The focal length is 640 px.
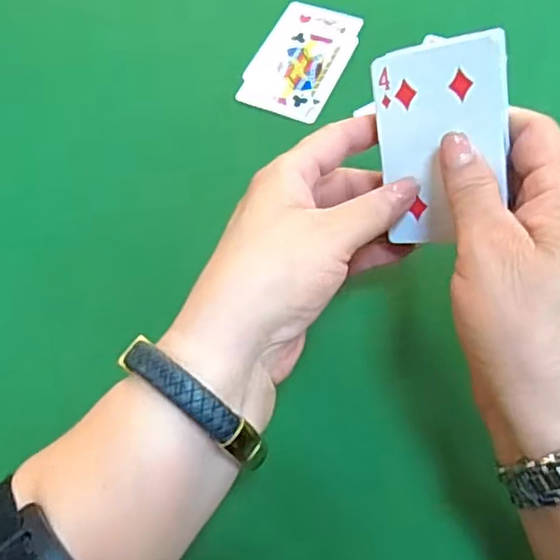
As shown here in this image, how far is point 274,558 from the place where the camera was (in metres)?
0.306

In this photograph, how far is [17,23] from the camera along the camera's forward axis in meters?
0.542

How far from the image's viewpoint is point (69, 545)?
0.703 feet

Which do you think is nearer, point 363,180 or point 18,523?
point 18,523

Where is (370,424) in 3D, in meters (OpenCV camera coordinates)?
(0.046, 0.074, 0.330)

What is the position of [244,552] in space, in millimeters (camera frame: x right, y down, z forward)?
(-17, 131, 306)

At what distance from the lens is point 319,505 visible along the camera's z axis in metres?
0.317

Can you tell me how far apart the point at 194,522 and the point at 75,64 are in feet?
1.478

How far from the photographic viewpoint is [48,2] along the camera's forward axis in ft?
1.818

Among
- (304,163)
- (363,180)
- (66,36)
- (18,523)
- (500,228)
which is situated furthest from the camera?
(66,36)

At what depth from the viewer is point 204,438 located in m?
0.239

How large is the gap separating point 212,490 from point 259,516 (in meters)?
0.079

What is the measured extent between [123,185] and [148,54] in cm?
12.3

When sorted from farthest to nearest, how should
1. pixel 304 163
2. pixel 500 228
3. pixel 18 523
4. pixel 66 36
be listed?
pixel 66 36 > pixel 304 163 > pixel 500 228 > pixel 18 523

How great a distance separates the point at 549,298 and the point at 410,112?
111mm

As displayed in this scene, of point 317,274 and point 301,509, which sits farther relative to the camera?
point 301,509

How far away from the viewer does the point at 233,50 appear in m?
0.596

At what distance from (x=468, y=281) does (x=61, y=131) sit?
1.385ft

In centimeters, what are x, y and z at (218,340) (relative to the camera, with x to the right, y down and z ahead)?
(-2.3, 2.3, 24.2)

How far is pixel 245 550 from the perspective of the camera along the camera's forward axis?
0.307 metres

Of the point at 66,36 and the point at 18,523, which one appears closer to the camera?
the point at 18,523

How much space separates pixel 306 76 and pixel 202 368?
0.269 metres

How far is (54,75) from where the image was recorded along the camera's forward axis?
0.552 meters
